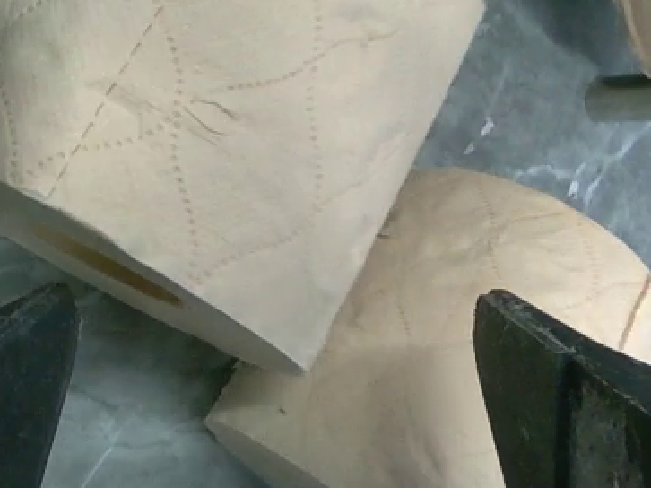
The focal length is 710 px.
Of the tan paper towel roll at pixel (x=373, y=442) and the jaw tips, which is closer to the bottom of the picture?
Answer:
The tan paper towel roll at pixel (x=373, y=442).
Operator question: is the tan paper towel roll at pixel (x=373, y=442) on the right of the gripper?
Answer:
Yes.
